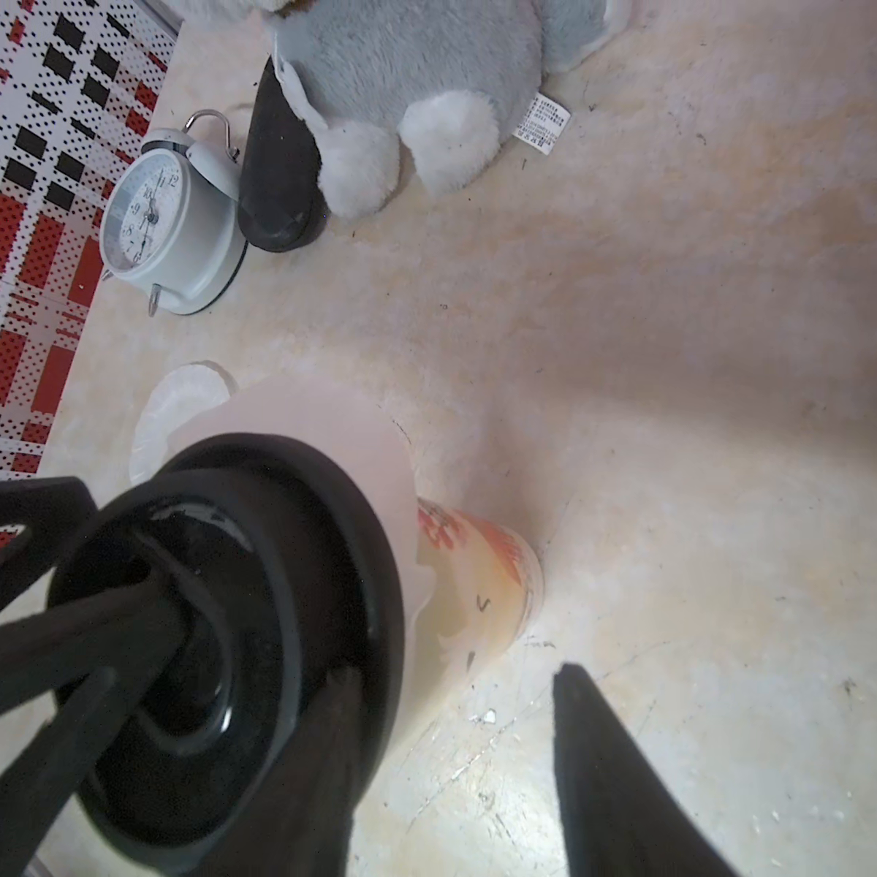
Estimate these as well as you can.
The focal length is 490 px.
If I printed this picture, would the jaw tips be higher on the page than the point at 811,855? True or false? True.
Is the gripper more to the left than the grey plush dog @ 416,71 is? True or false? False.
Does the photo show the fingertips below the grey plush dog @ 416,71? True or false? True.
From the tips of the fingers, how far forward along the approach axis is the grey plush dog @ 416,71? Roughly 250 millimeters.
